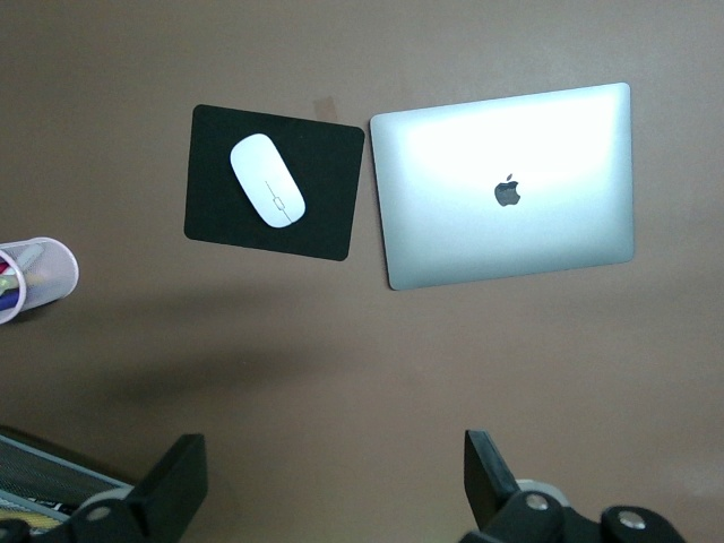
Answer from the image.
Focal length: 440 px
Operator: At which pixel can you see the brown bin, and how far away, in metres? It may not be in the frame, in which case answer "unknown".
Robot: unknown
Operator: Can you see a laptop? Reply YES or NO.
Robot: YES
